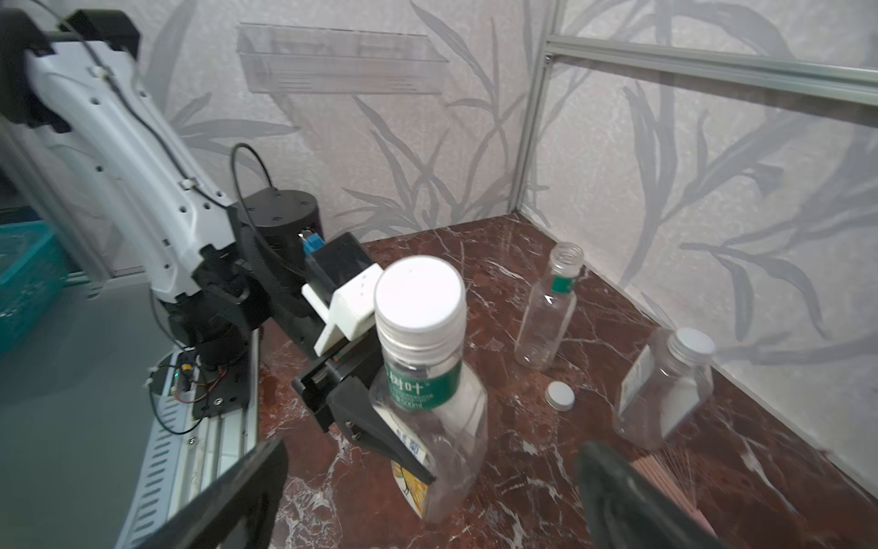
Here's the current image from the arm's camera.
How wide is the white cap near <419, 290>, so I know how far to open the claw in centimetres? 3.8 cm
